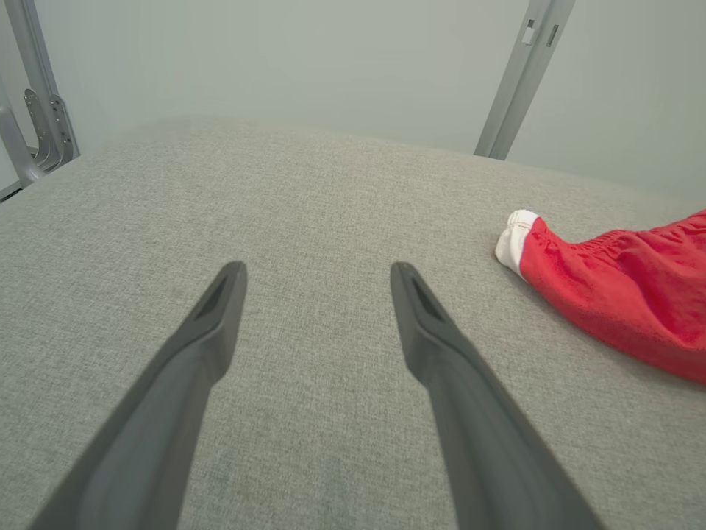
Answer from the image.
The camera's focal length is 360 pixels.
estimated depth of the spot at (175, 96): 0.73 meters
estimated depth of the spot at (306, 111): 0.74 meters
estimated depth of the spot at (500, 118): 0.73 meters
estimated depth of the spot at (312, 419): 0.17 meters
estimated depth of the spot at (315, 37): 0.65 meters
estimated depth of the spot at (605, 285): 0.23 meters
